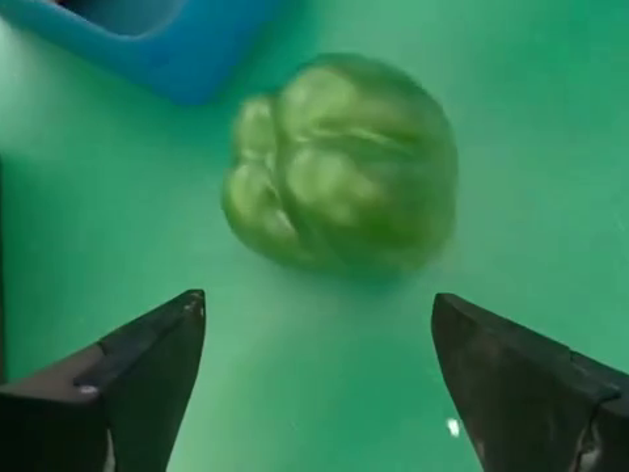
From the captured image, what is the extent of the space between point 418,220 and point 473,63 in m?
0.124

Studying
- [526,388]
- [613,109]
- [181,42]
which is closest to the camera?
[526,388]

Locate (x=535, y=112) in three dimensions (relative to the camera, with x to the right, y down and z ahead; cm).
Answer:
(10.6, -6.0, 21.3)

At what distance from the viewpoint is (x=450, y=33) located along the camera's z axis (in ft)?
0.738

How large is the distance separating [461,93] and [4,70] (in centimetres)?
26.2

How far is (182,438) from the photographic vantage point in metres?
0.186

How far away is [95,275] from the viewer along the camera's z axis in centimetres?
20.5

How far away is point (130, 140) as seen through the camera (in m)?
0.223

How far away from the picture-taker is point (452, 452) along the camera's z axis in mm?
181

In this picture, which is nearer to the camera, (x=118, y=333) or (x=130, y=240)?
(x=118, y=333)

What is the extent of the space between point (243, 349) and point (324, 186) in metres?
0.101

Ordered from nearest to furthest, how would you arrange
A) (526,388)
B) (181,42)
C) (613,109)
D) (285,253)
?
(526,388) → (285,253) → (181,42) → (613,109)

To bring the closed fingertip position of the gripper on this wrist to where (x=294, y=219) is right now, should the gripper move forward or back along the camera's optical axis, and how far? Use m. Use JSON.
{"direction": "forward", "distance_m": 0.026}

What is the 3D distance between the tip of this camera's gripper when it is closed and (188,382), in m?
0.036

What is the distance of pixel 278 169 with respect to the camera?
13.6 cm

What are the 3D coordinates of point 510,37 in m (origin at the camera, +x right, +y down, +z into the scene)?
(0.098, -0.100, 0.223)

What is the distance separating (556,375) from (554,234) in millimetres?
151

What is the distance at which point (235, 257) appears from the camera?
0.669 ft

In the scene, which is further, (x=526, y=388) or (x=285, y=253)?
(x=285, y=253)

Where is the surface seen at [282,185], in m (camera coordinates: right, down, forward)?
(-0.010, -0.016, 0.134)

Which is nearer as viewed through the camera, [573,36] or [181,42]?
[181,42]

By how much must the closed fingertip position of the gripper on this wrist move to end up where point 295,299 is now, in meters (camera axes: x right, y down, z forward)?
(-0.010, 0.010, 0.088)

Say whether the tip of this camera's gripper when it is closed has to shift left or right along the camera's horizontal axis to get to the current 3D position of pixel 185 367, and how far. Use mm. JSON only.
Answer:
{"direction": "left", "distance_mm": 28}

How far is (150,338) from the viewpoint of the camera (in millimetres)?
75

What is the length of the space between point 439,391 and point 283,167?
0.121 meters

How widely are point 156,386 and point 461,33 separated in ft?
0.740

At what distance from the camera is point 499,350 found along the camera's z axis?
0.080m
